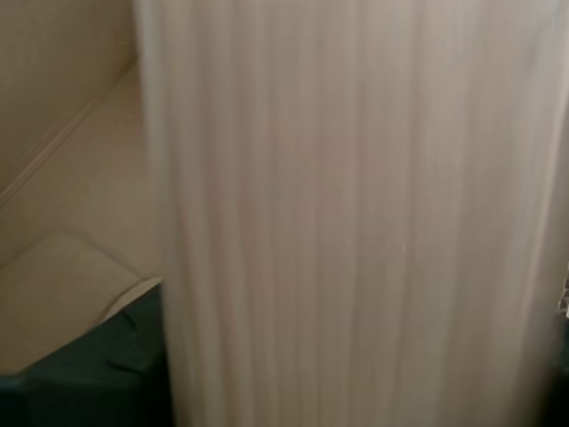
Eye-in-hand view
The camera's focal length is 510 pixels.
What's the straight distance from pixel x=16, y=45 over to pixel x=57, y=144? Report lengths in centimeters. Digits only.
7.0
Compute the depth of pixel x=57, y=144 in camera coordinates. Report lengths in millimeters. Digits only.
231
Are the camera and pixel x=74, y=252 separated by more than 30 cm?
No.
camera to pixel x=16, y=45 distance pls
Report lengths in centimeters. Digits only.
16.7
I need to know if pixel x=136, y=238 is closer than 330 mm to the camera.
Yes.
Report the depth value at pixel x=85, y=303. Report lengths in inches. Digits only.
8.3
